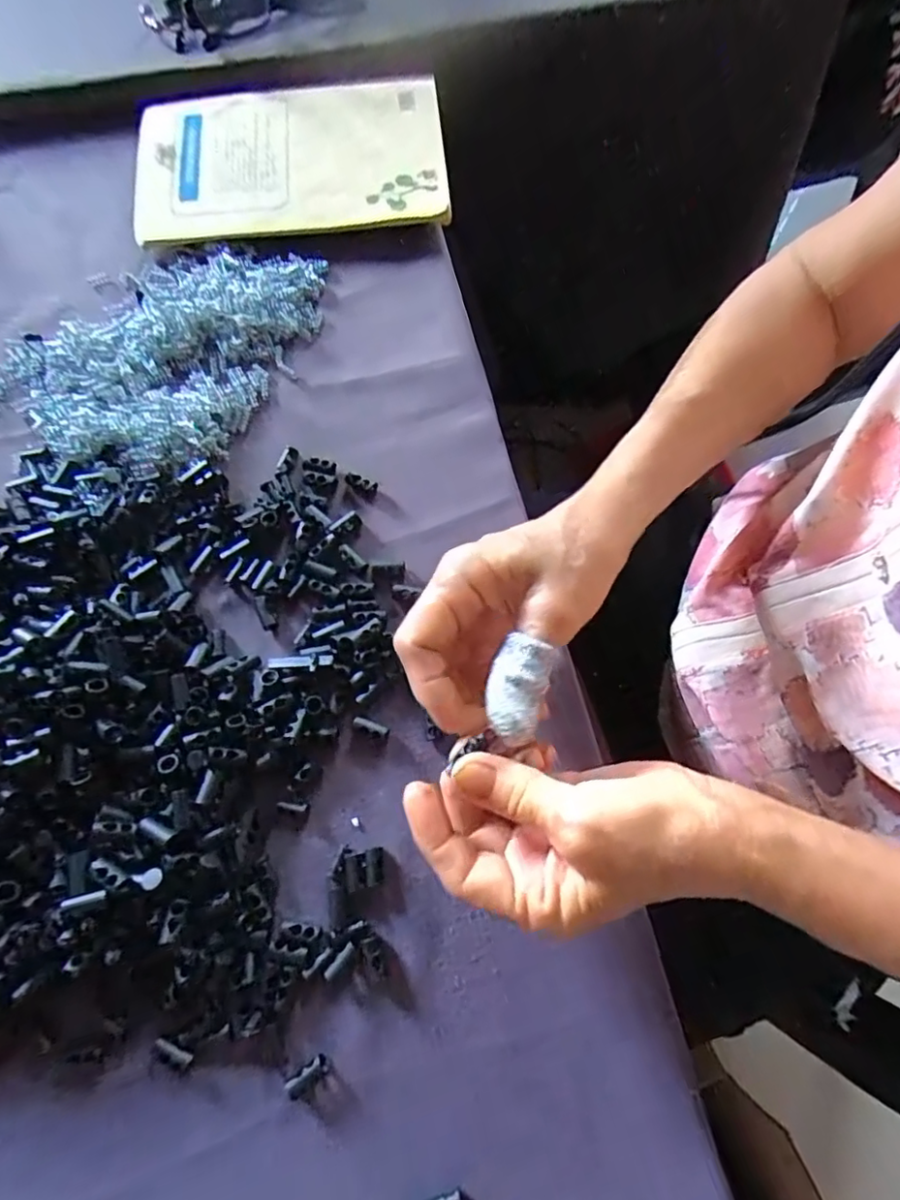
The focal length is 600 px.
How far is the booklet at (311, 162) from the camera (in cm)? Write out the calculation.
Endpoints: (135, 176), (445, 148)
Real span ≈ 21.3 cm
Apparent span = √((445 − 135)² + (176 − 148)²) = 311 px
Distance from the camera = focal length × real span ÷ apparent span = 600 × 21.3 ÷ 311 = 41.1 cm
